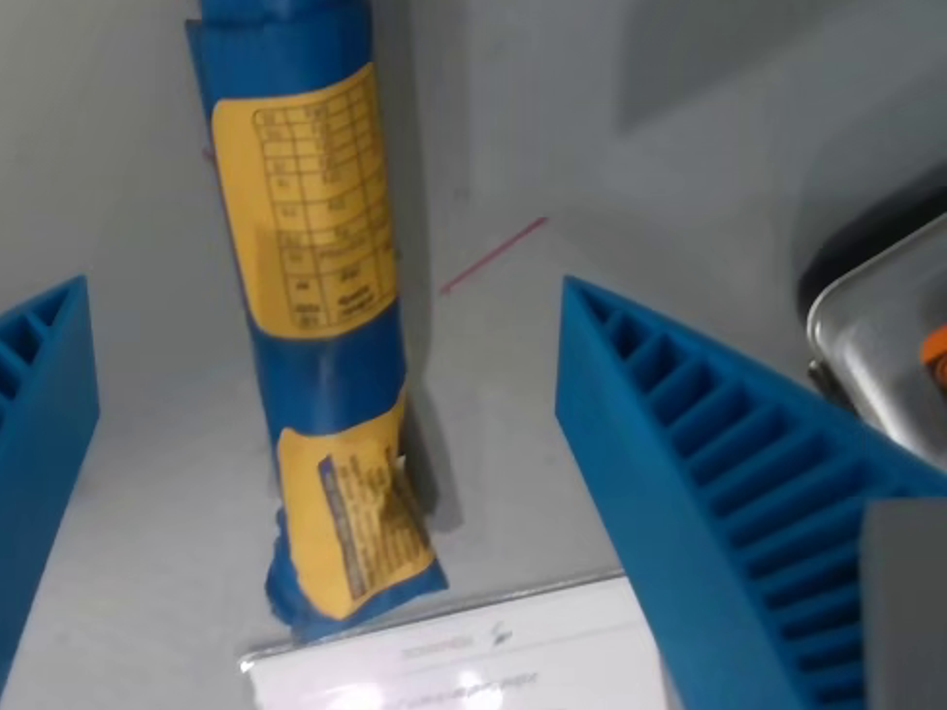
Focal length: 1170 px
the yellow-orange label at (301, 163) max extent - 0.048 m.
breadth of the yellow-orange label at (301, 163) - 0.032 m.
